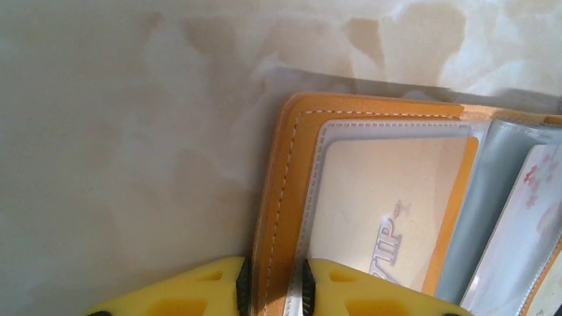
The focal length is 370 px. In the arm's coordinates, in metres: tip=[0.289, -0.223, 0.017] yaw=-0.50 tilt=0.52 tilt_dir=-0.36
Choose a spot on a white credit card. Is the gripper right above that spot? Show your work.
White credit card: pixel (544, 193)
Spot straight below the gripper: (277, 274)
Offset right in the image ~ 0.101 m
Offset up in the image ~ 0.001 m
Image right, in the arm's axes = (cos(yaw), sin(yaw)) = (cos(-0.50), sin(-0.50)) = (0.878, -0.479)
Image up, in the arm's axes = (-sin(yaw), cos(yaw)) = (0.479, 0.878)
Move = offset right * image right + offset up * image up = 0.101 * (0.878, -0.479) + 0.001 * (0.479, 0.878) = (0.089, -0.048) m
Goal = tip + move = (0.289, -0.223) + (0.089, -0.048) = (0.378, -0.271) m
Distance to move = sqrt(0.089**2 + (-0.048)**2) = 0.101 m
Lined up (within 0.02 m)? 0.101 >= 0.02, so no
